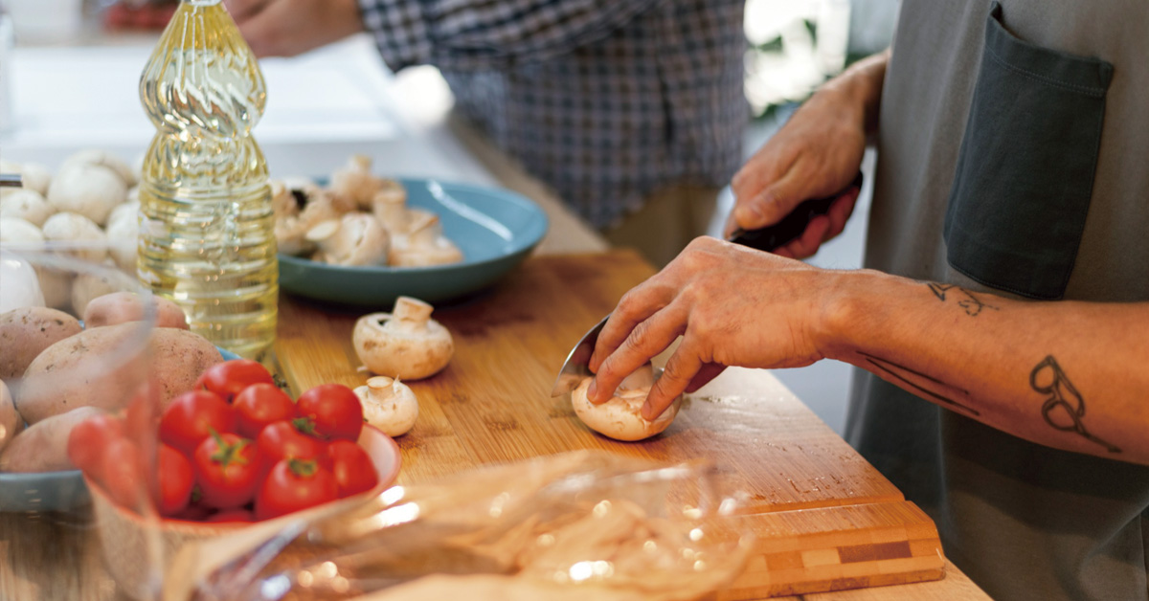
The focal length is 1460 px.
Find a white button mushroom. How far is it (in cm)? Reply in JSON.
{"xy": [622, 408], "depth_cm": 91.8}
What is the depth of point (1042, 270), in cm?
92.9
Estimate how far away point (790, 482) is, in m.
0.89
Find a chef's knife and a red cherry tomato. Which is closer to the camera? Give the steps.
Chef's knife: pixel (741, 238), depth ≈ 107.4 cm
Red cherry tomato: pixel (226, 470), depth ≈ 75.5 cm
Depths: 75.5 < 107.4
Answer: red cherry tomato
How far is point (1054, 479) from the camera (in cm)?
97.4
